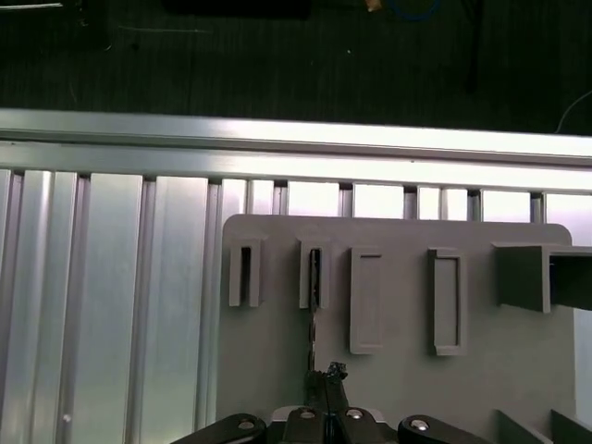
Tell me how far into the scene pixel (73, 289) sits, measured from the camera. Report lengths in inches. Pixel (73, 289) sits about 8.5 in away.
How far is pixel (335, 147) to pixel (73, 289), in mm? Best guess: 178 mm.
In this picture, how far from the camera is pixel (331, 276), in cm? The camera is 21.1 cm from pixel (331, 276).
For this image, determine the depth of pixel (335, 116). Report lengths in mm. It's 1052 mm away.
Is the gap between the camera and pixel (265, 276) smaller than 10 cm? nope
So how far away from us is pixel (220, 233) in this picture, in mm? Roughly 220 mm.
